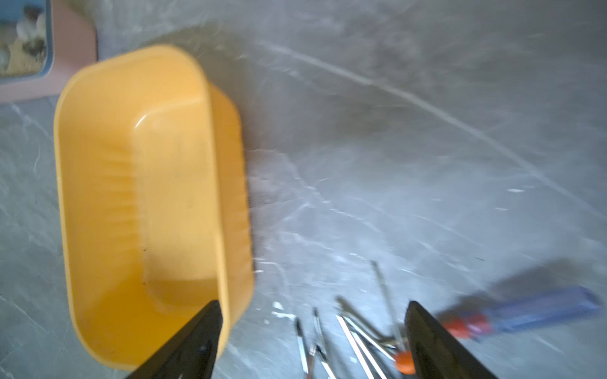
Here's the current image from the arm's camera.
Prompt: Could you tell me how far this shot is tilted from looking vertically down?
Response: 13 deg

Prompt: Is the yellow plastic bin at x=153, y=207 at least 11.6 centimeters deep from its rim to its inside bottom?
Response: No

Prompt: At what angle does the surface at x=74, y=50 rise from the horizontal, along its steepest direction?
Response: 89 deg

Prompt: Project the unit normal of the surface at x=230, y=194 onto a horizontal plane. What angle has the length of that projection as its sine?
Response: 82 deg

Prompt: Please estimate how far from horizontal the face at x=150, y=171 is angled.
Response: 0 deg

